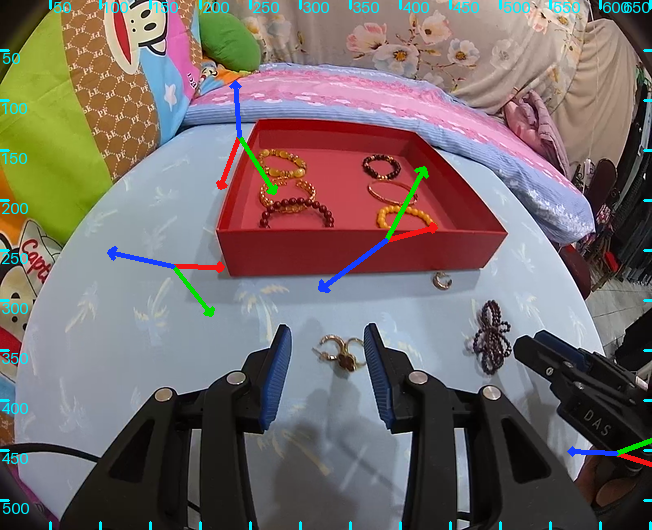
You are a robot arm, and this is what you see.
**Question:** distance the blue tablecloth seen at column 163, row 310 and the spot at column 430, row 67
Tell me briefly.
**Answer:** Just about 1374 mm.

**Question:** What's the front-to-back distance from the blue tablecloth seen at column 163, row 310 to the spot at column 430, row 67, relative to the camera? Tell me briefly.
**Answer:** The gap is 703 mm.

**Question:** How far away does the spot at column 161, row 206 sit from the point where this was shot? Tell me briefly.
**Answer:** I'd estimate 237 mm.

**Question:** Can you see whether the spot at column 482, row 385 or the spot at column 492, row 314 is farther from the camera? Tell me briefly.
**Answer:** The spot at column 492, row 314 is further.

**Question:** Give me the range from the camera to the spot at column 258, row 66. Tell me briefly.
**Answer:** 753 mm.

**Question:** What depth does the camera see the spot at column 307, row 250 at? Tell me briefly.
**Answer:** I'd estimate 172 mm.

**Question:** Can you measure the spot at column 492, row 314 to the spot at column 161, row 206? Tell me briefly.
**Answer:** I get 354 mm.

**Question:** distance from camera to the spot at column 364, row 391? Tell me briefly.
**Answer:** Estimated at 143 mm.

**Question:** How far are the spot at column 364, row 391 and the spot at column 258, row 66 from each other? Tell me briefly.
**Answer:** Best guess: 1115 mm.

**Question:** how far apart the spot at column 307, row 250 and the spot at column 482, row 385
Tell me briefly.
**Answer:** Just about 167 mm.

